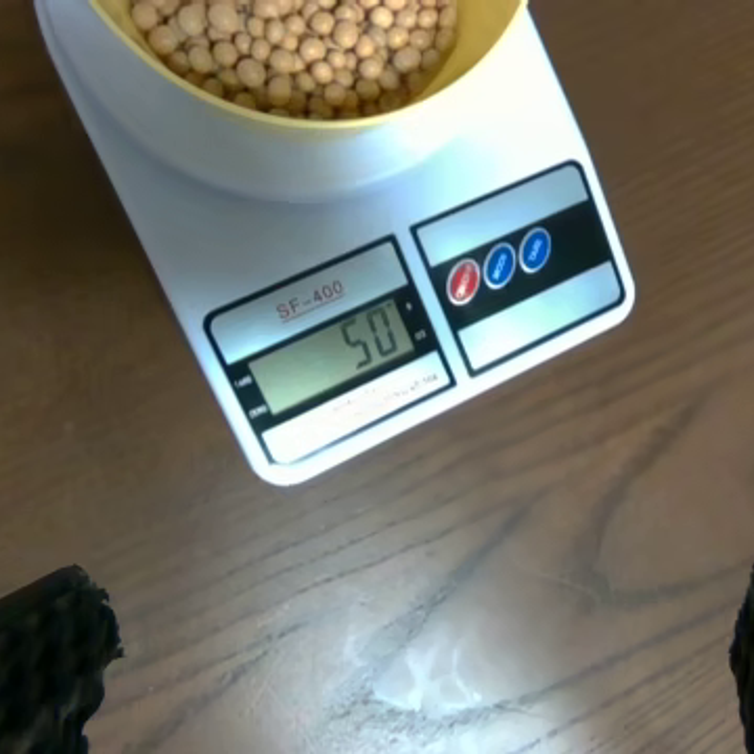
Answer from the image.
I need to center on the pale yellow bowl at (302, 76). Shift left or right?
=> Left.
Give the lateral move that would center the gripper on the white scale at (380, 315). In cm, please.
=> Left 1.6 centimeters.
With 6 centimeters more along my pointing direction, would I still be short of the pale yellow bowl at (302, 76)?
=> Yep.
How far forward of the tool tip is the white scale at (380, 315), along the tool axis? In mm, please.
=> About 140 millimeters.
